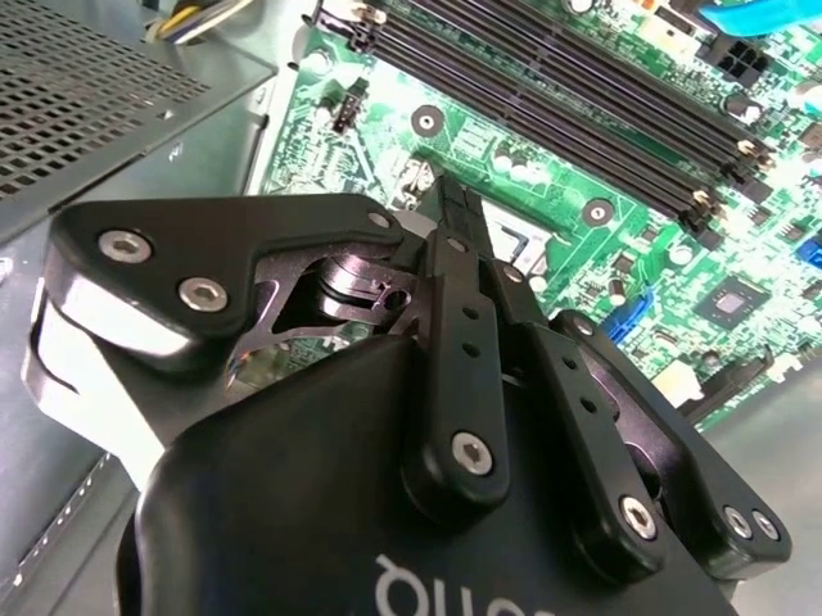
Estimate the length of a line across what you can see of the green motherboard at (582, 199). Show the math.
Real size ≈ 21.1 cm
Edges: (275, 149), (807, 237)
Size in pixels = √((807 − 275)² + (237 − 149)²) = 539 px
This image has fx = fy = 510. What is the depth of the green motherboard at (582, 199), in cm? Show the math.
Distance = focal length × real size ÷ size in pixels = 510 × 21.1 ÷ 539 = 20.0 cm
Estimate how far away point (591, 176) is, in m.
0.192
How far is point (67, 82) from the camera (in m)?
0.130
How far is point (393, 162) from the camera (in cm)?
20.0
